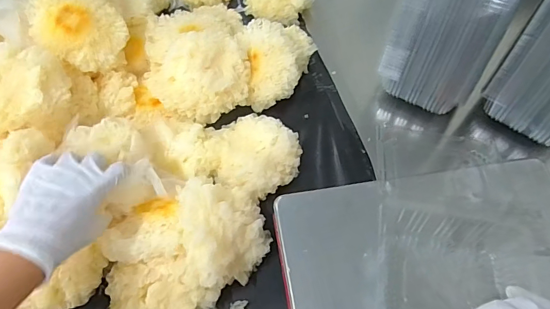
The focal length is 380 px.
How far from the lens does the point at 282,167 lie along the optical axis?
1.731ft

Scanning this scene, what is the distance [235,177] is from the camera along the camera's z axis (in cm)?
50.1

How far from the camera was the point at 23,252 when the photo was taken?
1.039 ft

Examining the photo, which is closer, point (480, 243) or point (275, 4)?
point (480, 243)

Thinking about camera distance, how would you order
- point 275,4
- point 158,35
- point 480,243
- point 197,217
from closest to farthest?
point 480,243 → point 197,217 → point 158,35 → point 275,4

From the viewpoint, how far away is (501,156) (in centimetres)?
58.3

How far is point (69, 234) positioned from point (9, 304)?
0.241ft

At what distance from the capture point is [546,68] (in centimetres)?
48.0

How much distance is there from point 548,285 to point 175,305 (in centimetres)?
36.9

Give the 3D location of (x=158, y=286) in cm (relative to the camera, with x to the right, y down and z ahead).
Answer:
(-13.1, 14.6, 43.0)

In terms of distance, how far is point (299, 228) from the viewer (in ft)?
1.32

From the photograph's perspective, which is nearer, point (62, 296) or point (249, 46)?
point (62, 296)

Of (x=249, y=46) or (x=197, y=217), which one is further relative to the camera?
(x=249, y=46)

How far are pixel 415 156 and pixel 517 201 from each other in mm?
203

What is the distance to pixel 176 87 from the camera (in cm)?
54.4

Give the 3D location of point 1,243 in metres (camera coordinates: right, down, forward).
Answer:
(-0.232, 0.075, 0.320)

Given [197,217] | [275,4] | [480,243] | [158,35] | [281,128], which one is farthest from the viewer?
[275,4]

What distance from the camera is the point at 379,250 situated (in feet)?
1.27

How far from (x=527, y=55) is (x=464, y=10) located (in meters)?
0.10

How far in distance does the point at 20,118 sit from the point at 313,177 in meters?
0.39

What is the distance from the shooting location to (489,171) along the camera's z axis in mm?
425

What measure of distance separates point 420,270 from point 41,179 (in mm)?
380

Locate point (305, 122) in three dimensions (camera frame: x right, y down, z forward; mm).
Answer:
(46, -51, 596)
